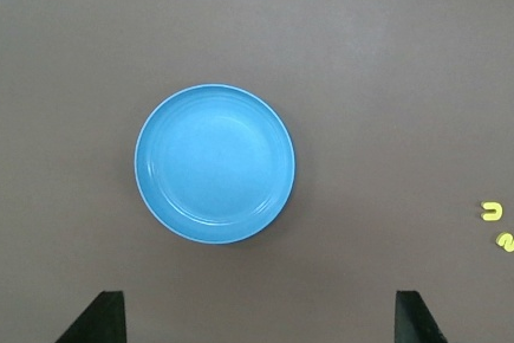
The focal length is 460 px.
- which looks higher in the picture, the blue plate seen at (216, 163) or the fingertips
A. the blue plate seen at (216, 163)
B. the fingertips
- A
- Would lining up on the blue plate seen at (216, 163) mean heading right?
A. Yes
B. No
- B
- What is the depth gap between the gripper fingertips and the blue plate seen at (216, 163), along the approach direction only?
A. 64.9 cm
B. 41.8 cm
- B
